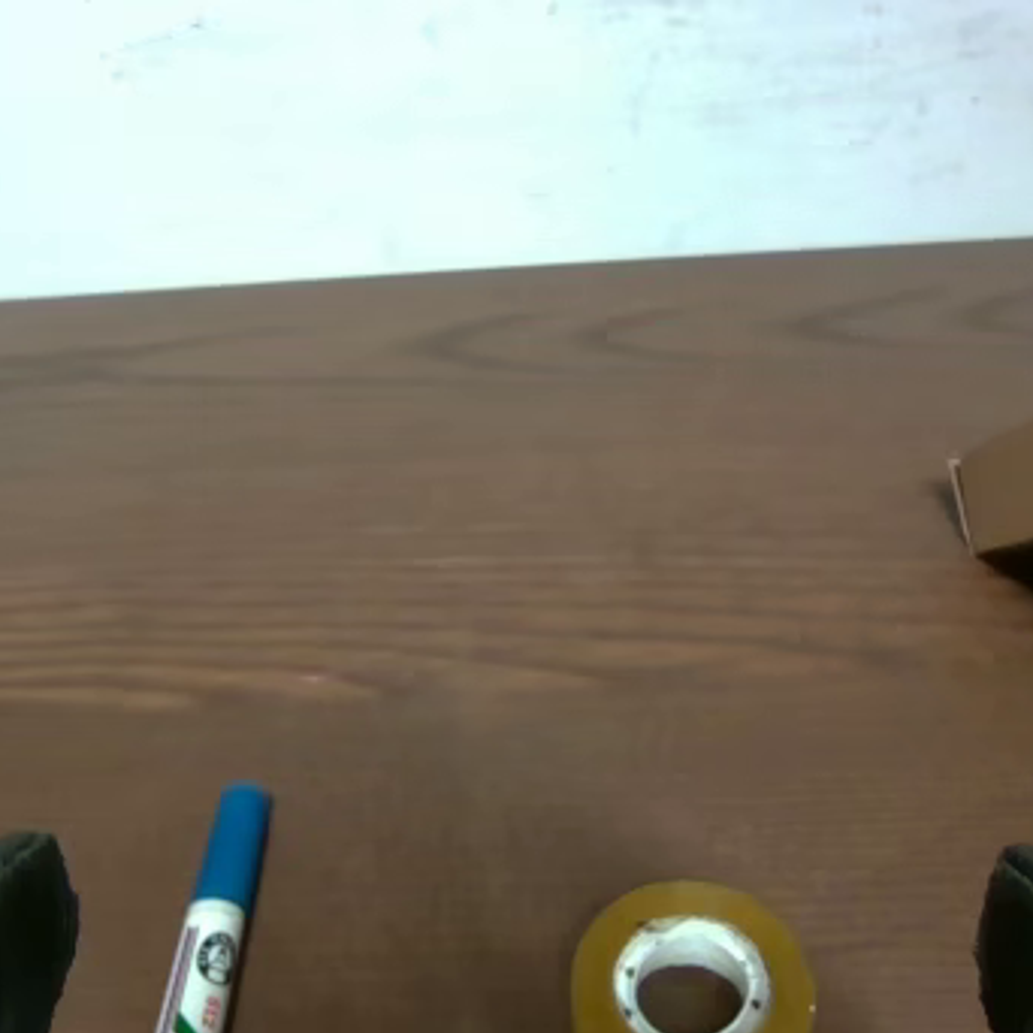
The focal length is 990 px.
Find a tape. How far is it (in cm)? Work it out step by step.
Location: (681, 922)
Edge pixels: (572, 984), (814, 984)
Apparent size = 814 - 572 = 242 px
Actual size ≈ 5.6 cm
Distance from the camera = focal length · actual size / apparent size = 990 · 5.6 / 242 = 22.9 cm
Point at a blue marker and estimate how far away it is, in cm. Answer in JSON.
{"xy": [218, 962], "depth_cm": 24.4}
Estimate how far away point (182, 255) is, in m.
0.59
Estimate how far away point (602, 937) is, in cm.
23.7
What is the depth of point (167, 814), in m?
0.30
